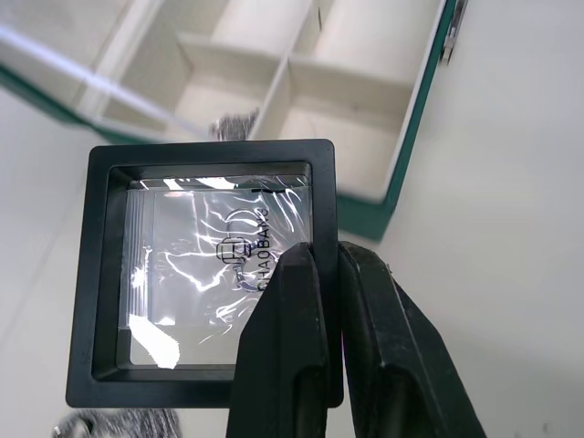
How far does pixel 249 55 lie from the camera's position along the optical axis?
0.741 feet

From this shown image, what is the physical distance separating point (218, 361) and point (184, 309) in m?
0.018

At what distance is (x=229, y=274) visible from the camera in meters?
0.104

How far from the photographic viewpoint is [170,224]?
0.107 m

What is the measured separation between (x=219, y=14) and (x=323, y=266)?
24.4 cm

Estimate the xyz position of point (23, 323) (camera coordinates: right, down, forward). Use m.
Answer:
(-0.179, 0.070, 0.241)

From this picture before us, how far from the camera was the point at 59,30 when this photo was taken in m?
0.193

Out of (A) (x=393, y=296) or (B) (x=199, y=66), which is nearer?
(A) (x=393, y=296)

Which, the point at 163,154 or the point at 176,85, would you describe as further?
the point at 176,85

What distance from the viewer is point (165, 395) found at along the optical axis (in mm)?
91

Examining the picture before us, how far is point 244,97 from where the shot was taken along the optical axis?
0.822 feet

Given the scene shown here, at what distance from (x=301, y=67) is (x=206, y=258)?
154 millimetres

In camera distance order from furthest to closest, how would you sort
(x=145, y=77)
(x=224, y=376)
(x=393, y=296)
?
(x=145, y=77), (x=224, y=376), (x=393, y=296)

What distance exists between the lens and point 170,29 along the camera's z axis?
22.7cm

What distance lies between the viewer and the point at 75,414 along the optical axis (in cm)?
21.8

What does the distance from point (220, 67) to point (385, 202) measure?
153 mm

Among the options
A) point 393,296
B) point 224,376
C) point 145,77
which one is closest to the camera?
point 393,296

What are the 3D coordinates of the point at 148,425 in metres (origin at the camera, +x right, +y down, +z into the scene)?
(-0.081, 0.118, 0.206)

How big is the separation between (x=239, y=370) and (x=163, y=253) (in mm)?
56

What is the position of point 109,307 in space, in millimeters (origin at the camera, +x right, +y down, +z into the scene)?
(-50, 24, 100)

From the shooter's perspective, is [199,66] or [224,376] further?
[199,66]

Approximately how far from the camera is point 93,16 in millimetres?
207

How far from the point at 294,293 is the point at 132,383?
0.053 metres
